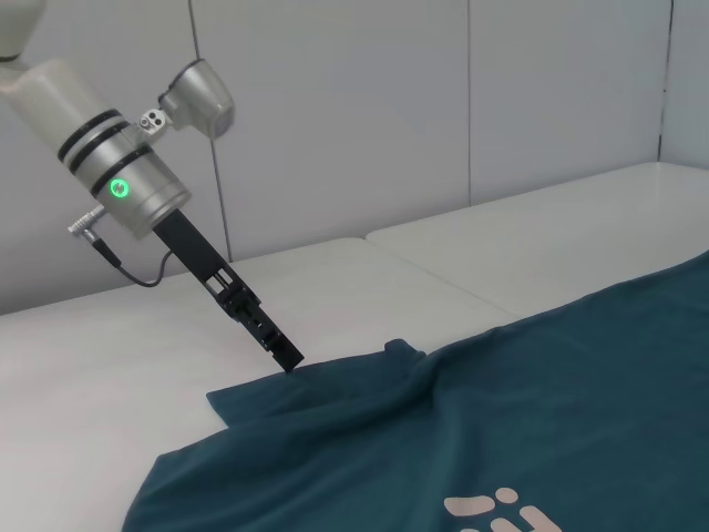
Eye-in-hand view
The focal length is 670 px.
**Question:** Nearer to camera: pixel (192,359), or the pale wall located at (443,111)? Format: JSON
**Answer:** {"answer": "pixel (192,359)"}

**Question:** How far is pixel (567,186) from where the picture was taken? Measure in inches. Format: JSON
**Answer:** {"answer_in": 43.2}

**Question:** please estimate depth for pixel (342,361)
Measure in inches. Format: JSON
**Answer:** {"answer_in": 23.6}

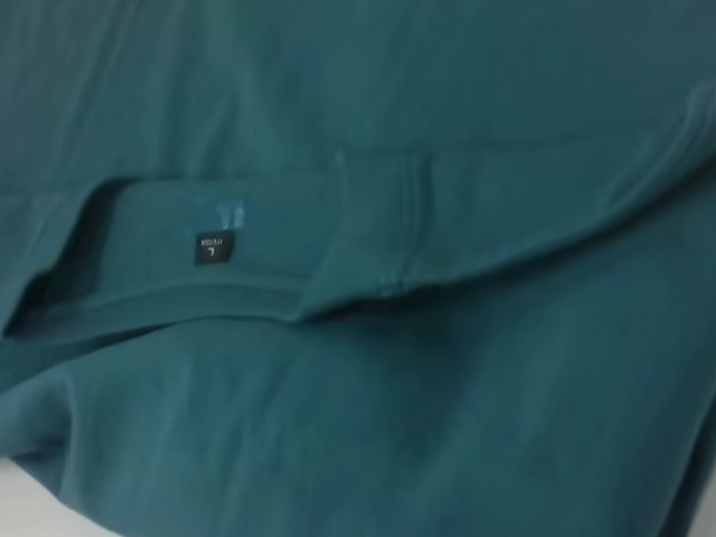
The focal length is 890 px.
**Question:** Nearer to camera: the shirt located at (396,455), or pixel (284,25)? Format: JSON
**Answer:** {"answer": "shirt located at (396,455)"}

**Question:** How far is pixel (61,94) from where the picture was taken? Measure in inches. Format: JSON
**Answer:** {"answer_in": 18.4}

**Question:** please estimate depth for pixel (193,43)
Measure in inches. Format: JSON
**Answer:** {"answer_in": 16.7}

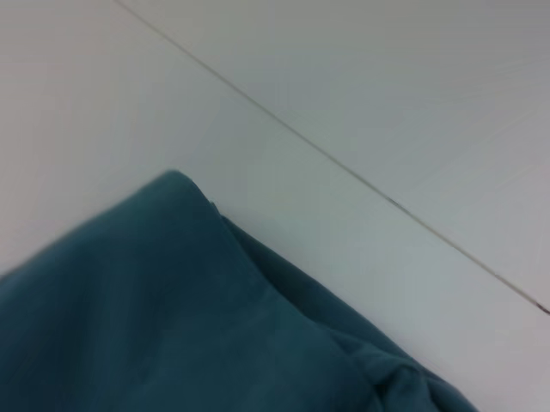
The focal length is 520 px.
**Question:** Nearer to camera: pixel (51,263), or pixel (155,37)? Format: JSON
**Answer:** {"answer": "pixel (51,263)"}

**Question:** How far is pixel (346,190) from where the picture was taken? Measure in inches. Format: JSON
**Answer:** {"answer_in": 13.6}

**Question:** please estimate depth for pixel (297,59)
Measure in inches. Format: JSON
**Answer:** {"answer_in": 16.8}

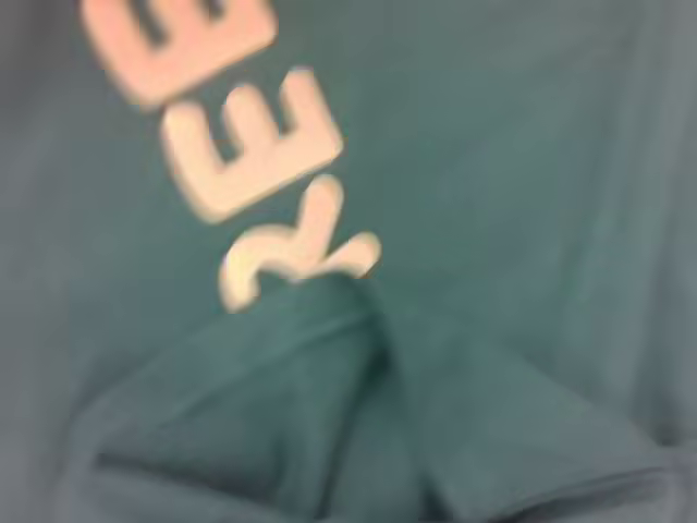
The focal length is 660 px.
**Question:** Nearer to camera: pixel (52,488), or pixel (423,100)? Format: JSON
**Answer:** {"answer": "pixel (52,488)"}

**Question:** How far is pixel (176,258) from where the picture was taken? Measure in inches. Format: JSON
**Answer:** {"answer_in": 7.6}

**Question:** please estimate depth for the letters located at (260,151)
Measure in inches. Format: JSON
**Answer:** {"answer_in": 8.2}

